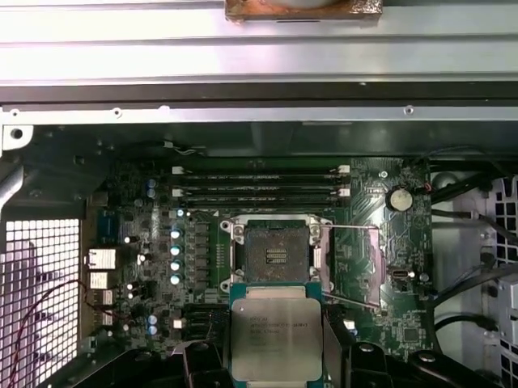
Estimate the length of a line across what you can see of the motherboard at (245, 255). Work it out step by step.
True size ≈ 29.7 cm
Edge pixels: (92, 253), (431, 258)
Size in the image = √((431 − 92)² + (258 − 253)²) = 339 px
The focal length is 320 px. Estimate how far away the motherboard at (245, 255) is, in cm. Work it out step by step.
Depth = focal length × true size / size in the image = 320 × 29.7 / 339 = 28.0 cm
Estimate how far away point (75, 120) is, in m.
0.153
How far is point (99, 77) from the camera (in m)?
0.317
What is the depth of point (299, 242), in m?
0.292
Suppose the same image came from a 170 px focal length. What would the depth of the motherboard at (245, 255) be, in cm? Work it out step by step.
Depth = focal length × true size / size in the image = 170 × 29.7 / 339 = 14.9 cm
